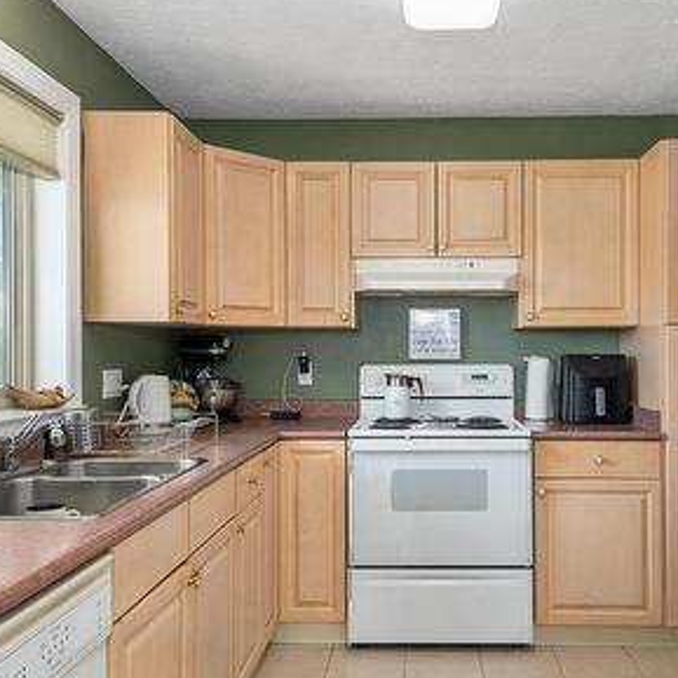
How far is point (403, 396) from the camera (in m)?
3.40
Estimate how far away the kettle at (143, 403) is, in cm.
276.8
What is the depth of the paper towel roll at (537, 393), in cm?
342.0
